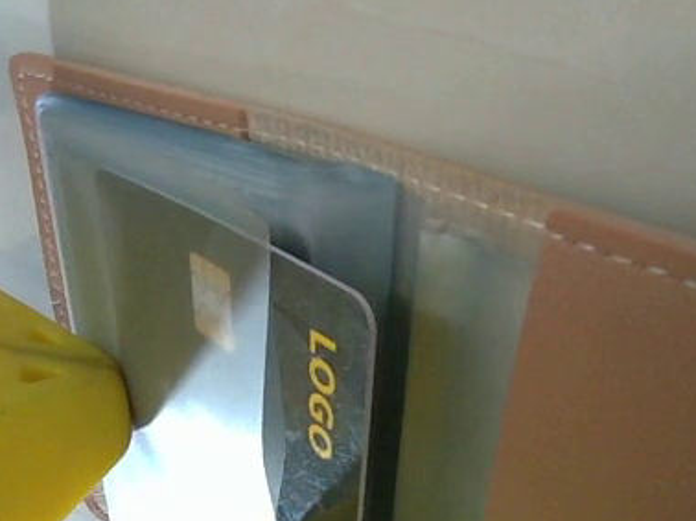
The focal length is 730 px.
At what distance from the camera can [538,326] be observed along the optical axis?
7.1 centimetres

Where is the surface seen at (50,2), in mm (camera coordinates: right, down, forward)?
(-48, -42, 119)

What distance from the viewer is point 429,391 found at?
0.09m

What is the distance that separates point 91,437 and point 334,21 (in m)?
0.07

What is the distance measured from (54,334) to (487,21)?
0.09m

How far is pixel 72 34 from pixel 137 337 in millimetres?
50

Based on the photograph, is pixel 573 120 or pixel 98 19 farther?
pixel 98 19

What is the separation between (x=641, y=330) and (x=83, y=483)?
84 millimetres

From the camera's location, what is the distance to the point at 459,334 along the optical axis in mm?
80

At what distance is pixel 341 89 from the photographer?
0.08m

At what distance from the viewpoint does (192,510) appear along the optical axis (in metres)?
0.12

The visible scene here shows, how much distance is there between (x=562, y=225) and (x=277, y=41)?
0.04m

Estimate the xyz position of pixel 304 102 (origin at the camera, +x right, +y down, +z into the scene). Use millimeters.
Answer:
(-5, -18, 86)

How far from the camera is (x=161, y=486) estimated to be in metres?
0.13

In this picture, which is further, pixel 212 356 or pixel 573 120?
pixel 212 356

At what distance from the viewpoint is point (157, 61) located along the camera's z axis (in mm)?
104

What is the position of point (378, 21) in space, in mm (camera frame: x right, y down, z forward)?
(3, -24, 76)

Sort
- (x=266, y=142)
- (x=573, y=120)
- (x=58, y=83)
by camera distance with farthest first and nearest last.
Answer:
(x=58, y=83), (x=266, y=142), (x=573, y=120)

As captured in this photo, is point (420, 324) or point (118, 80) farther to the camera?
point (118, 80)

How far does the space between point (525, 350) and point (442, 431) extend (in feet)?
0.06

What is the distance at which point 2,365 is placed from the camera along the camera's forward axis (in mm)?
102

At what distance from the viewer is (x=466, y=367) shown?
0.263ft

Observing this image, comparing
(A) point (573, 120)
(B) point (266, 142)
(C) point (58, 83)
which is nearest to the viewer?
(A) point (573, 120)
